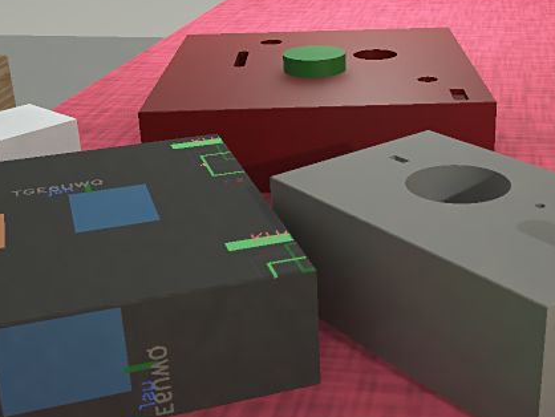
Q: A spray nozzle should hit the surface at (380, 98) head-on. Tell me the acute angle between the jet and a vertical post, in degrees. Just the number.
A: 1
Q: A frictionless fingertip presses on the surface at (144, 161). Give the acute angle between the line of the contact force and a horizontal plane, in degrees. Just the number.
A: 90
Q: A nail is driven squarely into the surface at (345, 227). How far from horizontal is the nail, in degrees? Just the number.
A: 0
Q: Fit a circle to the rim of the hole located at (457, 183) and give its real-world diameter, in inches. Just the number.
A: 1.8
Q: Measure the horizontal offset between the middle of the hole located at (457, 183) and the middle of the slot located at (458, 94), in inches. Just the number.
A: 6.2
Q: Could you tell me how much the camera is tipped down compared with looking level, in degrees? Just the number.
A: 23
